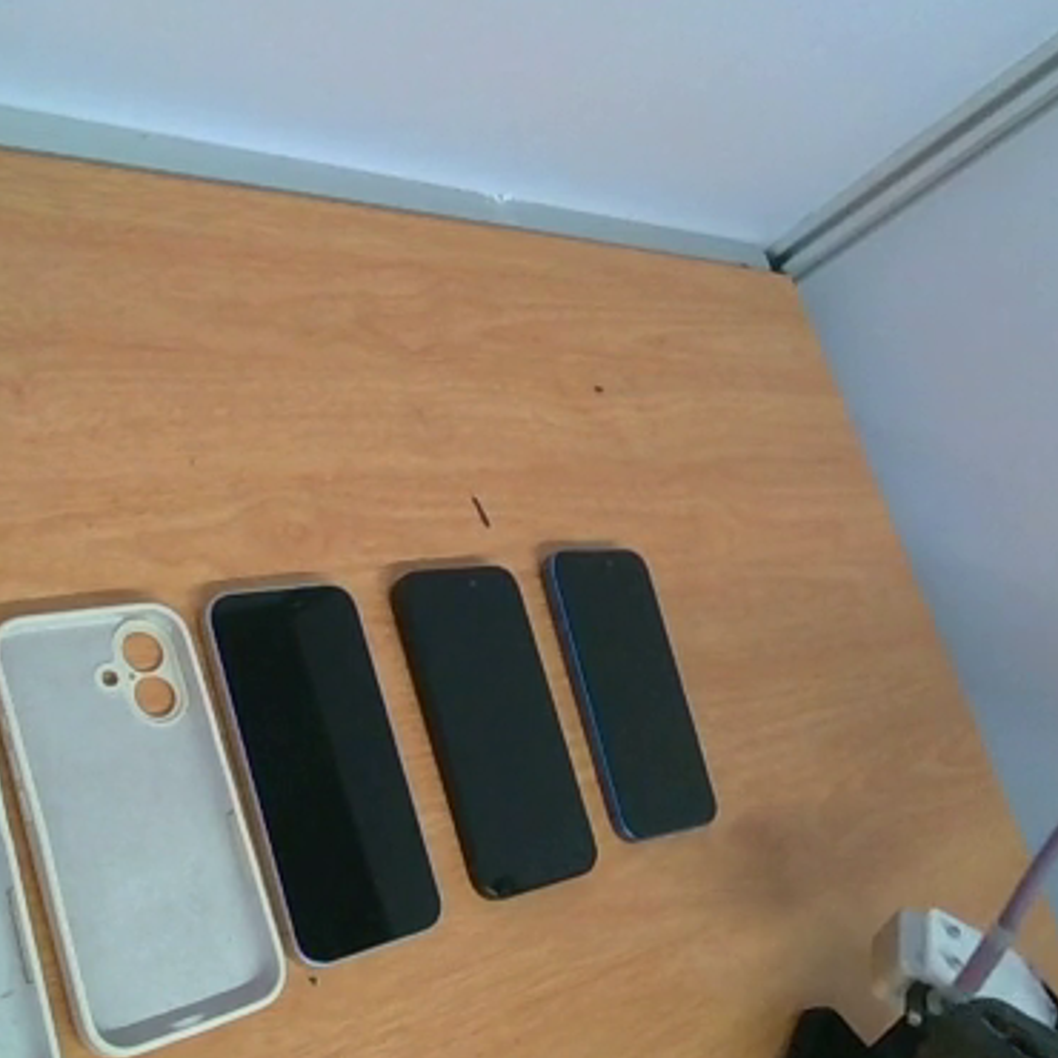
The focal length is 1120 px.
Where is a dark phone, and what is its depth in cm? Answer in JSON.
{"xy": [350, 864], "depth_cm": 42.9}
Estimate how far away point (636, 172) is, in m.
0.690
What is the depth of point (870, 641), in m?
0.707
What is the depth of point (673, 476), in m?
0.646
